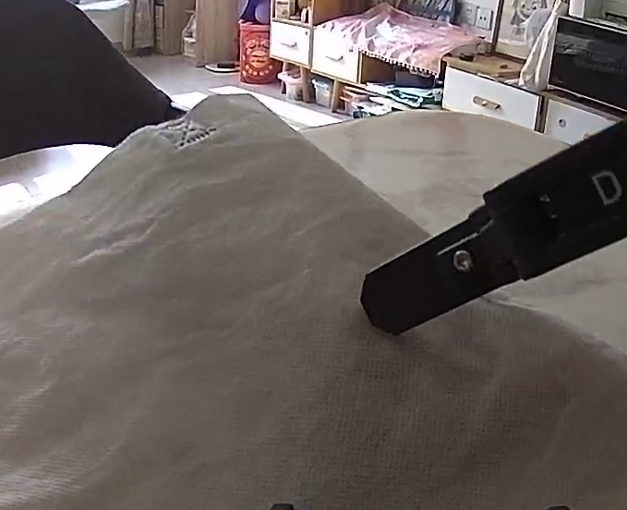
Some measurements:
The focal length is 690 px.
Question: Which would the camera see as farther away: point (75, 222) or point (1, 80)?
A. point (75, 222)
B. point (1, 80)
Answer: B. point (1, 80)

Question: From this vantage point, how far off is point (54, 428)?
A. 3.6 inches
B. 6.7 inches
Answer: B. 6.7 inches

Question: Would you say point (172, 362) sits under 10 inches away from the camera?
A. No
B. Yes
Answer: B. Yes

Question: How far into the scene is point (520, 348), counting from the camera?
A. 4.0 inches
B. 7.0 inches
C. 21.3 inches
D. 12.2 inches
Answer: B. 7.0 inches

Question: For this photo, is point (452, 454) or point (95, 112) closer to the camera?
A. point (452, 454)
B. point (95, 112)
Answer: A. point (452, 454)

